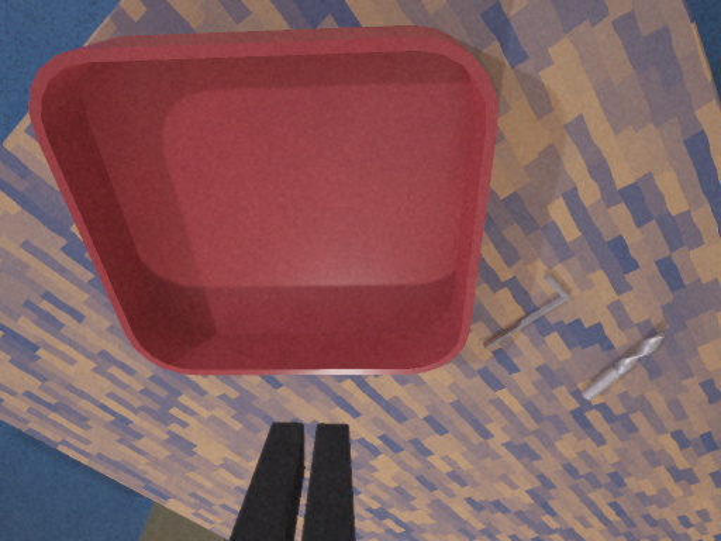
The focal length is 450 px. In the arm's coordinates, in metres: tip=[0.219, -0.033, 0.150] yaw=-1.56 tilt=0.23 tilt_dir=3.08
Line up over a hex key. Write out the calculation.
Hex key: at (534, 314)
Spot straight below the gripper: (351, 134)
Error right in the image: about 0.158 m
Error up in the image: about -0.149 m
Image right, in the arm's axes = (cos(yaw), sin(yaw)) = (cos(-1.56), sin(-1.56)) = (0.011, -1.000)
Image up, in the arm's axes = (-sin(yaw), cos(yaw)) = (1.000, 0.011)
Move = error right * image right + error up * image up = 0.158 * (0.011, -1.000) + (-0.149) * (1.000, 0.011) = (-0.147, -0.160) m
New position = tip + move = (0.219, -0.033) + (-0.147, -0.160) = (0.072, -0.193) m
Length of the move = sqrt((-0.147)^2 + (-0.160)^2) = 0.217 m
Lined up before the move (within 0.02 m)? 0.217 >= 0.02, so no
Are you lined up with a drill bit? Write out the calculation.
Drill bit: at (621, 367)
Spot straight below the gripper: (351, 134)
Error right in the image: about 0.251 m
Error up in the image: about -0.204 m
Image right, in the arm's axes = (cos(yaw), sin(yaw)) = (cos(-1.56), sin(-1.56)) = (0.011, -1.000)
Image up, in the arm's axes = (-sin(yaw), cos(yaw)) = (1.000, 0.011)
Move = error right * image right + error up * image up = 0.251 * (0.011, -1.000) + (-0.204) * (1.000, 0.011) = (-0.201, -0.253) m
New position = tip + move = (0.219, -0.033) + (-0.201, -0.253) = (0.018, -0.286) m
Length of the move = sqrt((-0.201)^2 + (-0.253)^2) = 0.323 m
Lined up (within 0.02 m)? 0.323 >= 0.02, so no
